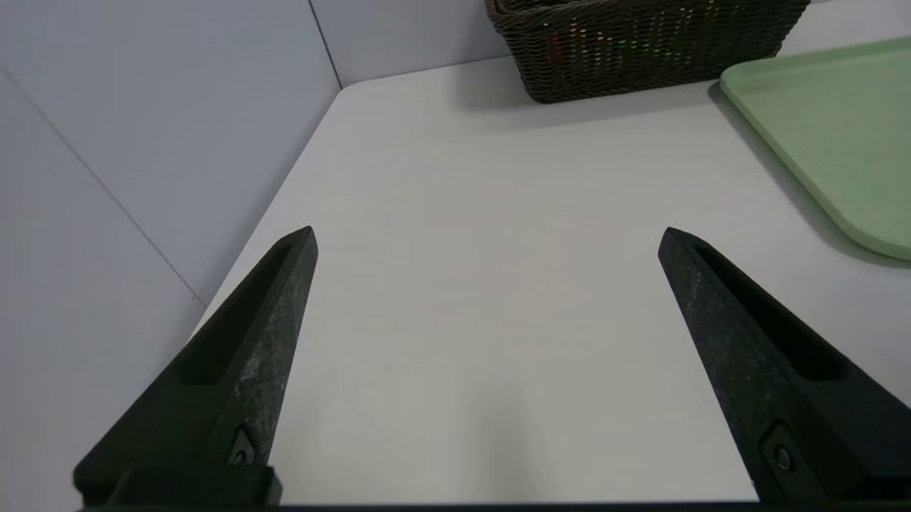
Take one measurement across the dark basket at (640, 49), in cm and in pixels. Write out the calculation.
Real size ≈ 24.9 cm
Opposite edges: (510, 52), (777, 52)
Size in the image = 777 - 510 = 267 px
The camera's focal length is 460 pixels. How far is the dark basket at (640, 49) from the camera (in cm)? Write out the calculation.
Distance = focal length × real size / size in the image = 460 × 24.9 / 267 = 42.9 cm
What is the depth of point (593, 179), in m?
0.360
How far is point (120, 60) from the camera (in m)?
0.307
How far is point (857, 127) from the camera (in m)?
0.334
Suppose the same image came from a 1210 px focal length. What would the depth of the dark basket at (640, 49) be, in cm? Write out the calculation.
Distance = focal length × real size / size in the image = 1210 × 24.9 / 267 = 112.8 cm
